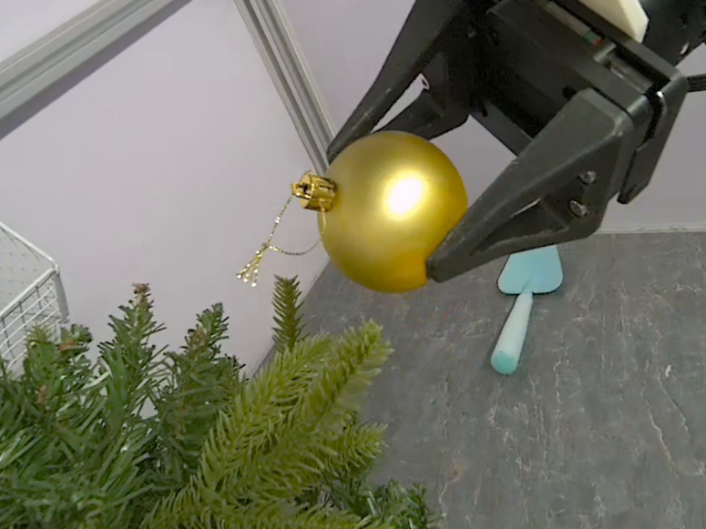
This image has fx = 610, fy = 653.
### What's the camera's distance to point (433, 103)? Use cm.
Close to 25.5 centimeters.

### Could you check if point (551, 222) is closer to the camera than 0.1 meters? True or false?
False.

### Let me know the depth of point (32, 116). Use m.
Around 0.586 meters.

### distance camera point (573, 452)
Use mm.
Close to 505 millimeters.

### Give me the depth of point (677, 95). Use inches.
About 7.7 inches.

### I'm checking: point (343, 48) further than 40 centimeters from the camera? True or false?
True.

